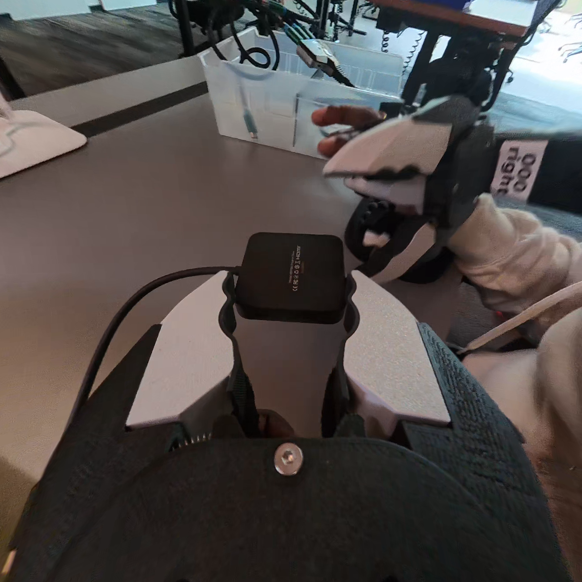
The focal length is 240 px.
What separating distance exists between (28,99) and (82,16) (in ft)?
15.425

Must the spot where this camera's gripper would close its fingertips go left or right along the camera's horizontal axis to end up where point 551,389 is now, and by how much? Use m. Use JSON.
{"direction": "right", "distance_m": 0.174}

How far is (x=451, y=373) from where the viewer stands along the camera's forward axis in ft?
0.233

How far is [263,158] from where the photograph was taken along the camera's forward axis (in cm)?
39.4

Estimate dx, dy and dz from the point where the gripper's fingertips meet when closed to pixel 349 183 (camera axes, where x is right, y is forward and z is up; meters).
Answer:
(0.058, 0.100, 0.098)

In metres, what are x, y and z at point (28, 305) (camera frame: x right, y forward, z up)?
(-0.236, 0.219, -0.013)

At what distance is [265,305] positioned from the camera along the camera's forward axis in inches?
5.02

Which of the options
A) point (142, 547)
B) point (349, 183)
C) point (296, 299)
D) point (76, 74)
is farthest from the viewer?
point (76, 74)

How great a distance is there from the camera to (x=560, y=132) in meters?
0.150

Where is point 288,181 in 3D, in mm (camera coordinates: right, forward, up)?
(-3, 365, 163)

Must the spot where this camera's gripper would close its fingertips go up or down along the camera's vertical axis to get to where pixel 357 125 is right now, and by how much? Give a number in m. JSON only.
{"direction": "up", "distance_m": 0.121}

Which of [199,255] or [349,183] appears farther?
[199,255]

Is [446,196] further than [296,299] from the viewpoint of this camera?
Yes

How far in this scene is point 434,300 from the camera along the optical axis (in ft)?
0.870

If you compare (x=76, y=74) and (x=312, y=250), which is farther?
(x=76, y=74)

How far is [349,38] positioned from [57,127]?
4.928 metres

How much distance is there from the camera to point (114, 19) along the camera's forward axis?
317.2cm

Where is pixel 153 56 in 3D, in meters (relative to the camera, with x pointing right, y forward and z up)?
(-1.448, 2.573, 2.473)

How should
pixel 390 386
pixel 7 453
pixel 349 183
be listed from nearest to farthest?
pixel 390 386
pixel 7 453
pixel 349 183

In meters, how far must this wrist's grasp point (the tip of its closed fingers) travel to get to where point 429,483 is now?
0.111

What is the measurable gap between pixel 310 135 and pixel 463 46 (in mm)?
2066

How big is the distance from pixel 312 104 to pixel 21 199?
38.8 centimetres

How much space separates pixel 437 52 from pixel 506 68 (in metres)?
2.120

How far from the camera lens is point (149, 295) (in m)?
0.236

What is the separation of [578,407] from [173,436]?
218 millimetres

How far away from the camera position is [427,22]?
1194mm

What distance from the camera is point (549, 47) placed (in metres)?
3.910
